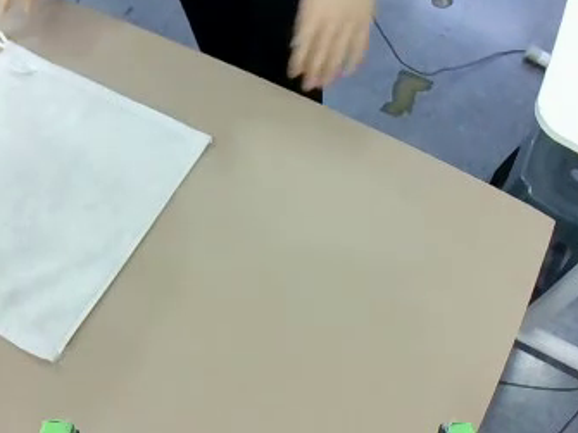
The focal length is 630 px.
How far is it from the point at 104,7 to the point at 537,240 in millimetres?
1816

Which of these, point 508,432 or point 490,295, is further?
point 508,432

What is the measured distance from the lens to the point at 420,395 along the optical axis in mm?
646

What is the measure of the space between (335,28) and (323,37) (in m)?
0.017

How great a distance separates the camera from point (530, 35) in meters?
2.116

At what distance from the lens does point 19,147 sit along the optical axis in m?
0.760

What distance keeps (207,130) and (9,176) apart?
10.29 inches

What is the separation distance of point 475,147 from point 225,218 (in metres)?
1.334

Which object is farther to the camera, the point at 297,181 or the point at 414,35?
the point at 414,35

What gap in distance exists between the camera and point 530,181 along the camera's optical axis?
1.314 metres

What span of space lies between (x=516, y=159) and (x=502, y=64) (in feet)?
2.537

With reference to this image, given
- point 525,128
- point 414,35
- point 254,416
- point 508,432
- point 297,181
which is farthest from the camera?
point 414,35

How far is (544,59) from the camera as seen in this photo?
203.6cm

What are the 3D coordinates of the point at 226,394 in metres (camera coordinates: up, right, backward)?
(-0.186, -0.065, -0.636)

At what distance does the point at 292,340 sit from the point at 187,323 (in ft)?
0.381

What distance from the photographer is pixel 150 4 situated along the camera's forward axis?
6.846ft

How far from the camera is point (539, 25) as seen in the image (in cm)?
214.9

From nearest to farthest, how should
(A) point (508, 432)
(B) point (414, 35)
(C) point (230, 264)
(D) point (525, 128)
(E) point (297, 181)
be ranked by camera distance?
1. (C) point (230, 264)
2. (E) point (297, 181)
3. (A) point (508, 432)
4. (D) point (525, 128)
5. (B) point (414, 35)

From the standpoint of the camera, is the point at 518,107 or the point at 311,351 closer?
the point at 311,351

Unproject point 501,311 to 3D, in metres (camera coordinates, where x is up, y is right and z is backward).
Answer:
(-0.108, 0.248, -0.696)

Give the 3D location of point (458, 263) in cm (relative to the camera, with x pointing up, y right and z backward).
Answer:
(-5.3, 20.0, -72.1)

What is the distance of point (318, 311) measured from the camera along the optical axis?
0.684 metres

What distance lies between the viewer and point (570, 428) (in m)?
1.487
